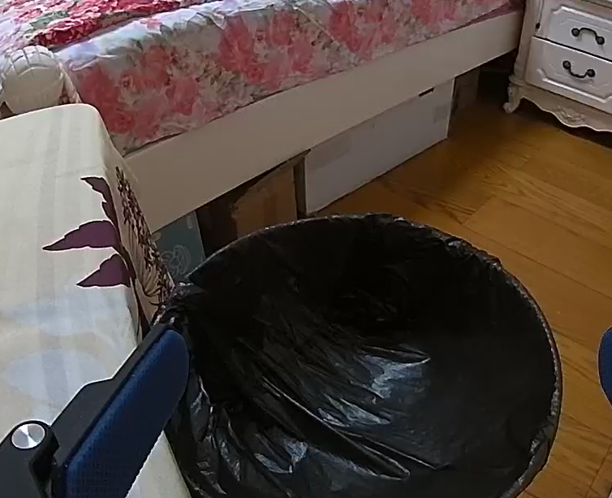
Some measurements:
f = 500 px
> Estimate how far the white nightstand at pixel [596, 55] lies from the black liner at pixel [368, 381] in the physical scene.
152.9 centimetres
> How far is the black liner at pixel [368, 381] from me, looking through this camera?
41.0 centimetres
> Estimate the real-world distance between point [409, 391] and point [163, 28].
63.8 centimetres
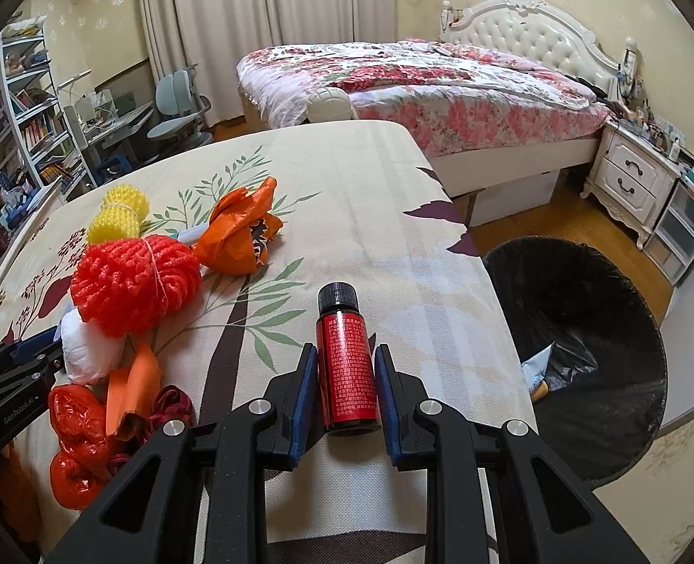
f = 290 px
> Estimate how far the red bottle at pixel [347, 368] lies from point [393, 396] in the physical scene.
2.6 centimetres
> How far is the red bottle at pixel [347, 368] from me, looking through this camera?
10.5 centimetres
> Estimate the real-world distance between point [278, 418] and point [513, 70].
175.4 centimetres
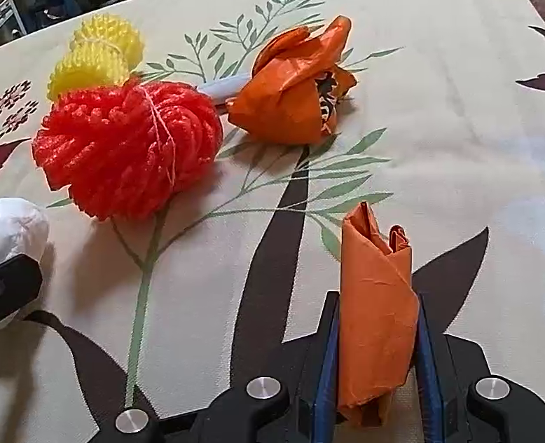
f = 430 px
> Estimate how far the folded orange wrapper at pixel [375, 308] lies from point [12, 115] in the physical scene.
33.8 centimetres
> How far is the folded orange wrapper at pixel [375, 308] from me, looking through this camera?
9.9 centimetres
> Estimate the real-world distance between point [483, 181] and the crumpled orange bag at pixel [295, 84].
8.8 centimetres
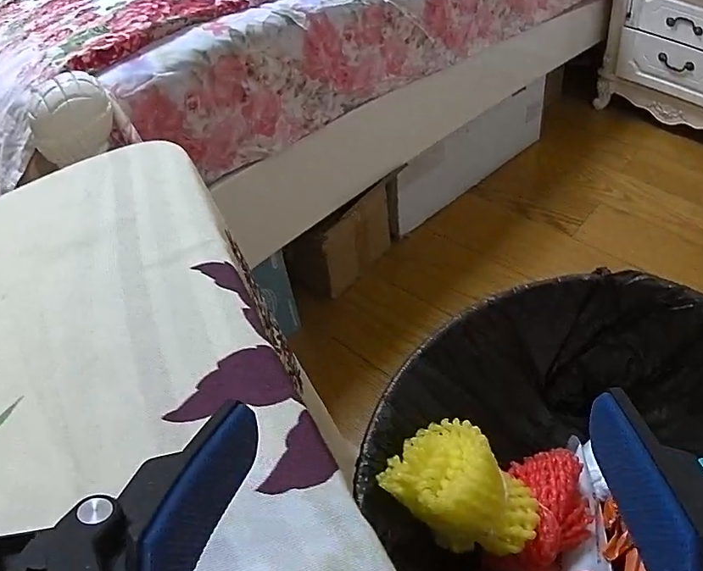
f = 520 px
> Estimate how far point [445, 465] lies from the bed at pixel [288, 21] in the physical scene.
61.3 centimetres
> How far is the black-lined bin at pixel [585, 309] from me, looking through this camera?
29.5 centimetres
> Estimate the real-world distance between the black-lined bin at pixel [585, 309] and point [304, 27].
54.7 centimetres
